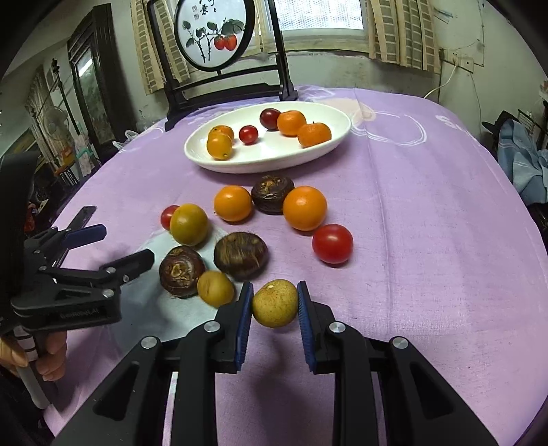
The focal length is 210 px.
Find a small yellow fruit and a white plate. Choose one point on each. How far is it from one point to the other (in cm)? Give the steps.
Small yellow fruit: at (274, 303), depth ≈ 10.2 cm
White plate: at (329, 149), depth ≈ 22.9 cm
Gap in the image plane ≈ 14.8 cm
Depth gap = 22.9 − 10.2 = 12.7 cm
Straight-line distance = √(gap in the image plane² + depth gap²) = √(14.8² + 12.7²) = 19.5 cm
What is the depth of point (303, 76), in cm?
85.1
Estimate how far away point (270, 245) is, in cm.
17.9
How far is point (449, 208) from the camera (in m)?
0.164
